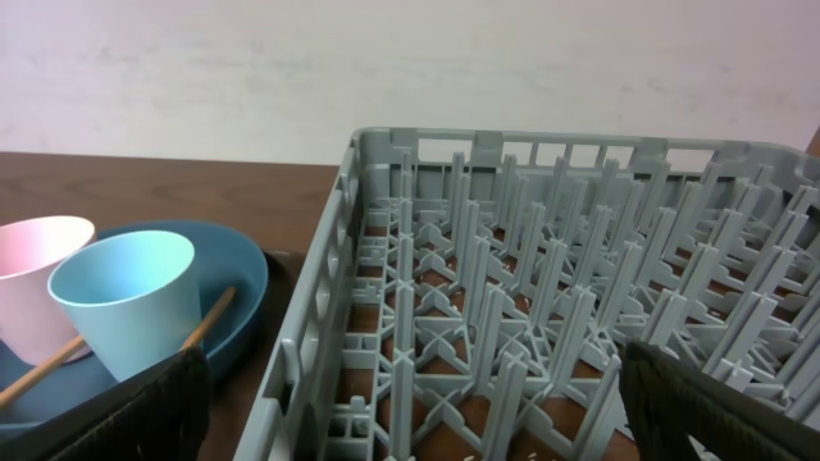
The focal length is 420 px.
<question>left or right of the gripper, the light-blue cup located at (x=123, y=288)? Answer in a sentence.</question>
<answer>The light-blue cup located at (x=123, y=288) lies to the gripper's left.</answer>
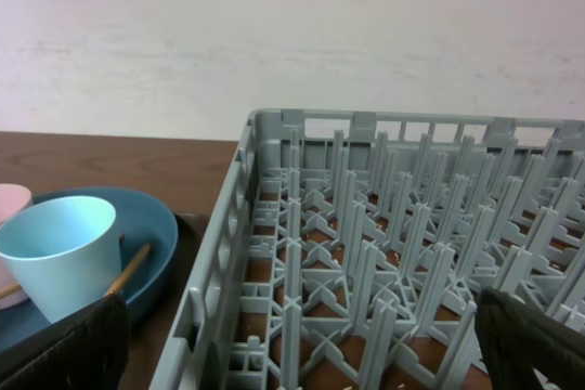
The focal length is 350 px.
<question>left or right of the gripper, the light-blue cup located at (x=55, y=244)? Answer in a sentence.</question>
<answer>The light-blue cup located at (x=55, y=244) lies to the gripper's left.</answer>
